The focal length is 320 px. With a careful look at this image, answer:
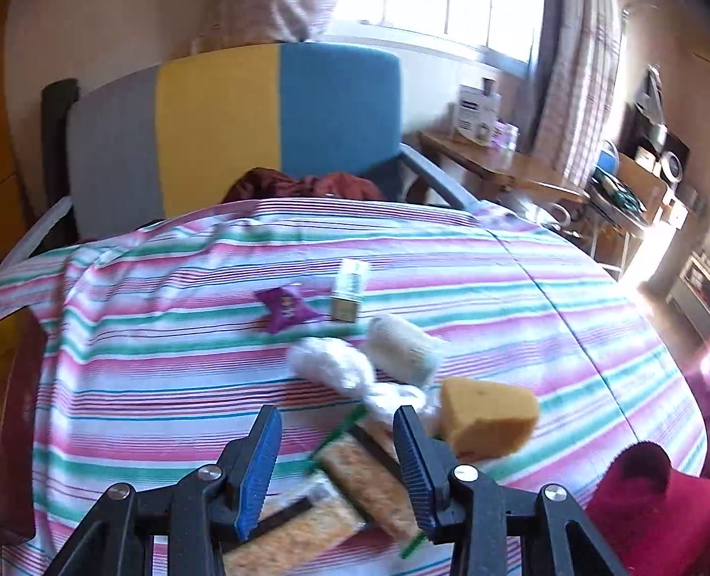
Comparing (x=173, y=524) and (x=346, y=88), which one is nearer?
(x=173, y=524)

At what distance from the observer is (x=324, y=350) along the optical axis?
24.9 cm

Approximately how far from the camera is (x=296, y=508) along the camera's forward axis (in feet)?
0.522

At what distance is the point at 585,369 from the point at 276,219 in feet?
1.532

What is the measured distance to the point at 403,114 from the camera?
1131mm

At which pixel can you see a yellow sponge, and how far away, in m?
(490, 417), 0.191 m

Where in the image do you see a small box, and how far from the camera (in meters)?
(351, 291), 0.322 meters

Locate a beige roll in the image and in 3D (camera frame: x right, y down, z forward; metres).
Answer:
[403,349], at (0.040, 0.051, 0.255)

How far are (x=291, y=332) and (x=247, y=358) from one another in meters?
0.053

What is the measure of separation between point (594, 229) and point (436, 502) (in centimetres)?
179.6

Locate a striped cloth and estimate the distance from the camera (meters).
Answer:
(164, 370), 0.250 meters

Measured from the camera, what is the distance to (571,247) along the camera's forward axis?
1.812 feet

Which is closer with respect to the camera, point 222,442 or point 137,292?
point 222,442

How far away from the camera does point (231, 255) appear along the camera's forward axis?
395mm

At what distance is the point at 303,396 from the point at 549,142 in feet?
4.967

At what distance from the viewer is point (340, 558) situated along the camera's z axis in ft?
0.485

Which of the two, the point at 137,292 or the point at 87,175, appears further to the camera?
the point at 87,175

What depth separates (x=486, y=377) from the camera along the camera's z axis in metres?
0.283

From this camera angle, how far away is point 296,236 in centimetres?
43.6

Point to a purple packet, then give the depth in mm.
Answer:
[287, 306], 297 mm

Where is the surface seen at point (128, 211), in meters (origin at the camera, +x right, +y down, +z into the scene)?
(-0.713, -0.271, 0.797)

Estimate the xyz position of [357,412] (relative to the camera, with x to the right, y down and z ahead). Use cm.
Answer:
(0.3, 9.5, 22.7)
